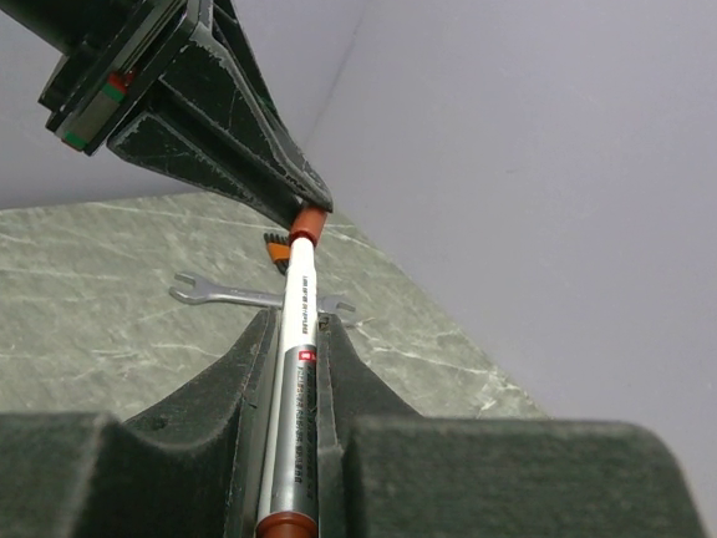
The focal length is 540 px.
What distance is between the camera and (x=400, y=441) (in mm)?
34

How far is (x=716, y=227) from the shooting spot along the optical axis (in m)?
0.546

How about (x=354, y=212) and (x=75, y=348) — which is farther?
(x=354, y=212)

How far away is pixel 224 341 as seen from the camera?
55.1 cm

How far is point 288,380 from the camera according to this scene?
0.115m

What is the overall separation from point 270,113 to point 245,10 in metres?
0.505

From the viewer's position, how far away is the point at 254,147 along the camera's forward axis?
187mm

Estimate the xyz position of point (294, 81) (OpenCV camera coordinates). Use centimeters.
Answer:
(-9.4, -27.1, 77.2)

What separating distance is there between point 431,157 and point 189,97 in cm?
60.0

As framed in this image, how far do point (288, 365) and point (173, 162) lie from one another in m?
0.100

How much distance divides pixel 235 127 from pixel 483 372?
586 mm

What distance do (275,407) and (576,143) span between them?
1.947ft

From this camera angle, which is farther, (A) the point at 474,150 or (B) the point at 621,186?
(A) the point at 474,150

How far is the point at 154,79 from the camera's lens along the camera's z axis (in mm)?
163

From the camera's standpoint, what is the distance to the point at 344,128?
83.3 centimetres

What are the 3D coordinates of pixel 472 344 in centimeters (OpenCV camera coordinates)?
(15.1, 10.1, 73.8)

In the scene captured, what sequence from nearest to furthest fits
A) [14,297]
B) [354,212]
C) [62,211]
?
[14,297]
[62,211]
[354,212]

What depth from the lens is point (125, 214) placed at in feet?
2.076

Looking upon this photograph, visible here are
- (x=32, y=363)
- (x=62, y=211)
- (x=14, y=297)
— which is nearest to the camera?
(x=32, y=363)

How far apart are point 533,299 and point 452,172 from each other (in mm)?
193

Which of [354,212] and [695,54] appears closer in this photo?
[695,54]

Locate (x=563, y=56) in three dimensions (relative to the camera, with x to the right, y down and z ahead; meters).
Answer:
(0.227, -0.236, 0.610)

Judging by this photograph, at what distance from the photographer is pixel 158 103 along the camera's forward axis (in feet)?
0.566
